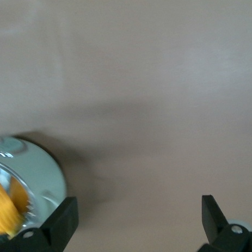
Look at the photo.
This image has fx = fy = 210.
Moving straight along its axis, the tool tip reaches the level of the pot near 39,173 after 0.256m.
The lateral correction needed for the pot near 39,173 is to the left.
